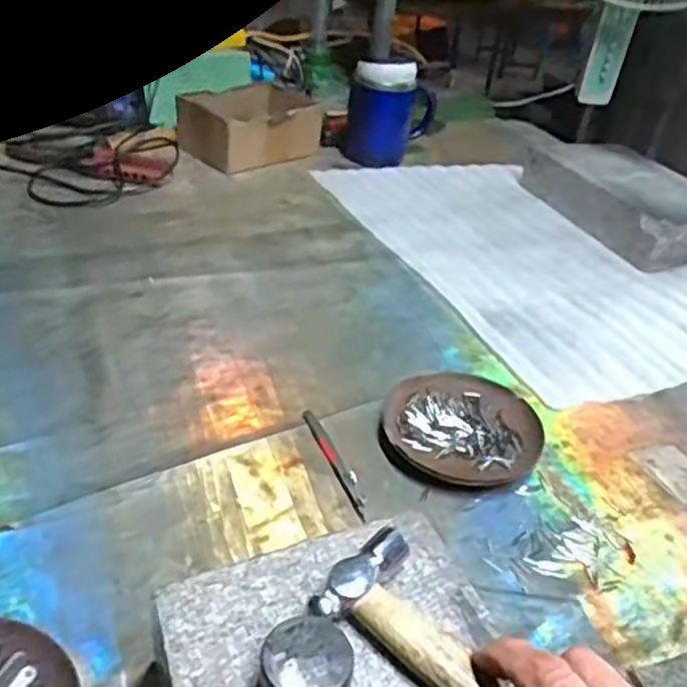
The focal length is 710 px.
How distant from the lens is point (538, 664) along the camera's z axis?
266mm

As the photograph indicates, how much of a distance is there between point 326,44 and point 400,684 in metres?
1.209

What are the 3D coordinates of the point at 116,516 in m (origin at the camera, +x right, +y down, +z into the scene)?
(-0.140, 0.107, 0.439)

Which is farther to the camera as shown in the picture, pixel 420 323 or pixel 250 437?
pixel 420 323

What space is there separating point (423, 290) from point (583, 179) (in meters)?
0.284

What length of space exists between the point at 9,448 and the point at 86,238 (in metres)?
0.296

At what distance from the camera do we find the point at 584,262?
77.7 cm

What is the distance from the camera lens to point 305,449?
0.497 metres

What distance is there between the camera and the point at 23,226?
0.727 meters

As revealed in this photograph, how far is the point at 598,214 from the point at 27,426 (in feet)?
2.153

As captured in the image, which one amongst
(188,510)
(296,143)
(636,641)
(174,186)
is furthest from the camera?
(296,143)

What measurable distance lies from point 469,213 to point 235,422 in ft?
1.554

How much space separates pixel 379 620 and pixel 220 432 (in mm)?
224

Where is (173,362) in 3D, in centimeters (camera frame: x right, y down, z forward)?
(-13.5, 1.5, 56.6)

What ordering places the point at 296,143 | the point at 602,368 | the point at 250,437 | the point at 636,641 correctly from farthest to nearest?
the point at 296,143 > the point at 602,368 > the point at 250,437 > the point at 636,641

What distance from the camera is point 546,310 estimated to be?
68.8 cm

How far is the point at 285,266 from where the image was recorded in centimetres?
71.9

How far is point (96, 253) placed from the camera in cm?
69.0

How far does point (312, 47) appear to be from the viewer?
4.227 ft

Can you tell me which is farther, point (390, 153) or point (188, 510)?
point (390, 153)

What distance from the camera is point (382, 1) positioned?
3.672 ft

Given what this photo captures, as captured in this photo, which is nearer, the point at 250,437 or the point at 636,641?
the point at 636,641

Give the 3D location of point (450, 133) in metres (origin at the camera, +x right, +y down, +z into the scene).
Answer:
(0.178, -0.351, 1.186)
